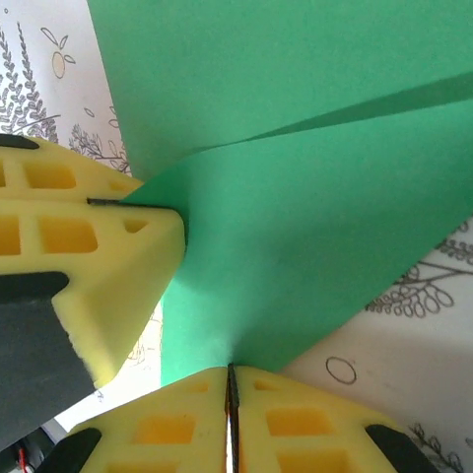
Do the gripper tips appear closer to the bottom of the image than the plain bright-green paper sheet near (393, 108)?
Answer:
yes
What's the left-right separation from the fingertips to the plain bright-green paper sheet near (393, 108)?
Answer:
right: 22 millimetres
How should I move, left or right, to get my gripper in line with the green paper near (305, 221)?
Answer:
right
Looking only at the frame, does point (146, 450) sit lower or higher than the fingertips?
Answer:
lower
